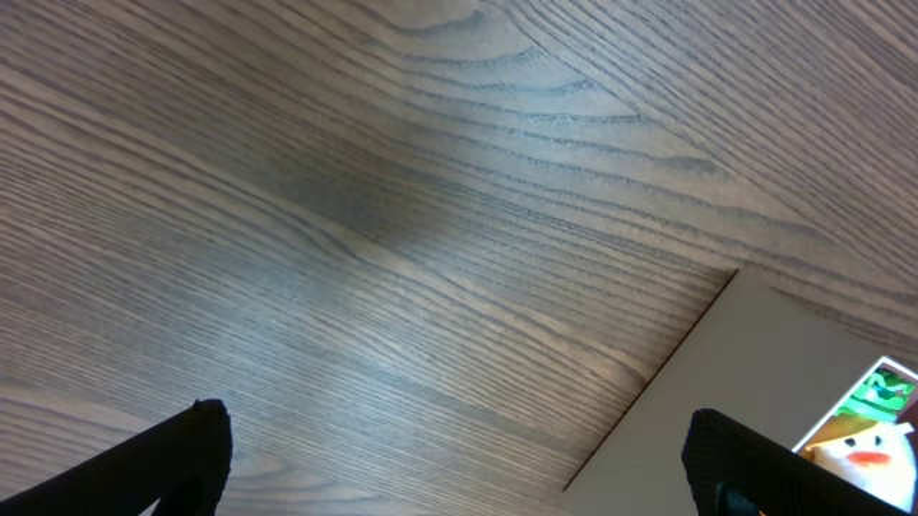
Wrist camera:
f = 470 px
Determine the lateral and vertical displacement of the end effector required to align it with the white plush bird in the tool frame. 24.4 centimeters to the right and 15.6 centimeters down, roughly.
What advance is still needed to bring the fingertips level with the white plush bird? About 12.6 centimeters, forward only.
